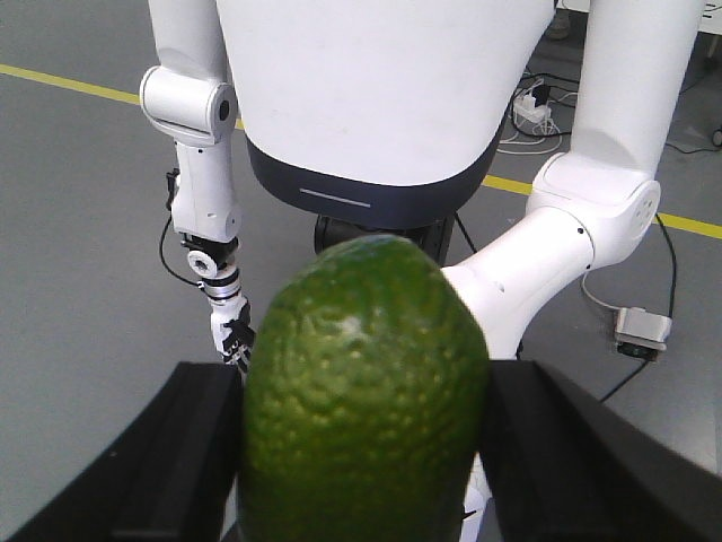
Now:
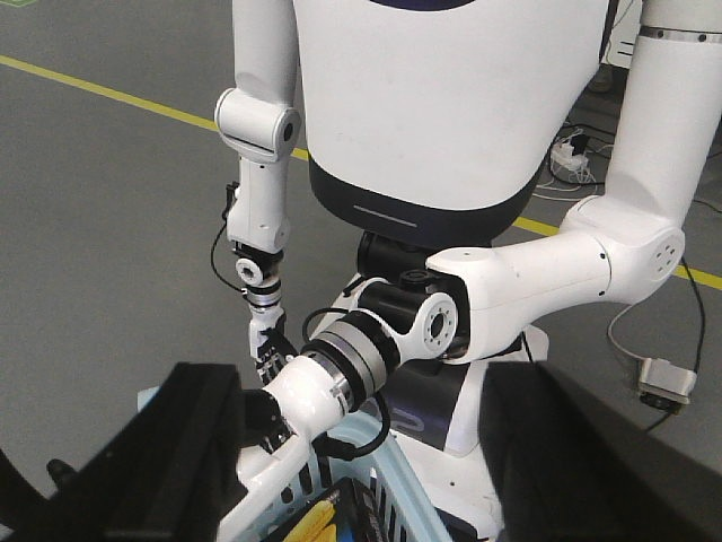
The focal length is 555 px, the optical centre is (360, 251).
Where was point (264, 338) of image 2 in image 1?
[228, 330]
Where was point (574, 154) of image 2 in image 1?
[537, 105]
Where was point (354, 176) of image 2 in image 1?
[296, 157]
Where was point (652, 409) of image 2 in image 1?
[630, 358]
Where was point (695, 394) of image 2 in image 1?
[671, 339]
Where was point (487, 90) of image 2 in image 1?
[433, 49]
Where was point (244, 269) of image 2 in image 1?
[196, 262]
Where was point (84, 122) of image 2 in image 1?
[21, 112]
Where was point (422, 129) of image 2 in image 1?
[365, 99]
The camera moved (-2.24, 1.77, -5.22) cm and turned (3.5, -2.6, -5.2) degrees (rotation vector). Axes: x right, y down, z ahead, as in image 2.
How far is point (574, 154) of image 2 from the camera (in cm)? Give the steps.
Match in image 1: (537, 105)
Lens distortion: small
With the camera's turn undone = (537, 105) rotated by (-3.5, 2.6, 5.2) degrees = (574, 156)
Disparity in y = 156 - 154 = 2 px, too small to triangulate
Depth ≈ 208.9 cm
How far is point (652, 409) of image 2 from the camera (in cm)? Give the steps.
Match in image 1: (630, 358)
Lens distortion: small
With the camera's turn undone = (630, 358) rotated by (-3.5, 2.6, 5.2) degrees = (653, 423)
Disparity in y = 423 - 409 = 14 px
Pixels from centre = 423 - 251 = 172 px
Depth = (focal length × move down - pixels from centre × move ahead) / disparity = (555 × 1.77 - 172 × (-5.22)) / 14 = (982.35 - (-897.84)) / 14 = 1880.19 / 14 = 134.3 cm
